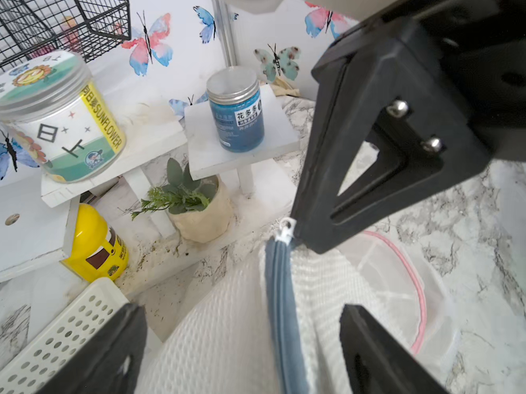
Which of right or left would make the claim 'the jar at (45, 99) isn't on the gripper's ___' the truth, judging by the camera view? right
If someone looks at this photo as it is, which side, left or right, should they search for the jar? left
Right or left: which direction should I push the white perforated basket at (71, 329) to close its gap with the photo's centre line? right
